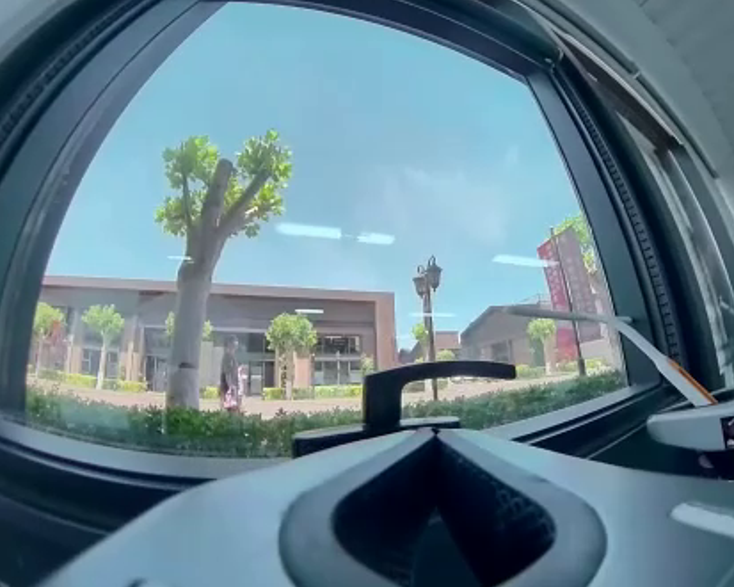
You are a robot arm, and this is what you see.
[request] Which sits further from the lens, the point at <578, 104> or the point at <502, 509>?
[reply] Measured from the camera, the farther of the point at <502, 509> and the point at <578, 104> is the point at <578, 104>.
[request] What's the camera depth reading for the point at <580, 201>?
[reply] As far as I can tell, the point at <580, 201> is 376 mm from the camera.
[request] Tell me the distance from the viewpoint to the point at <423, 436>.
[reply] The point at <423, 436> sits 93 mm from the camera.
[request] ok so the point at <592, 169> and the point at <654, 313>, which one is further away from the camera in this shot
[reply] For the point at <592, 169> versus the point at <654, 313>, the deeper object is the point at <592, 169>.
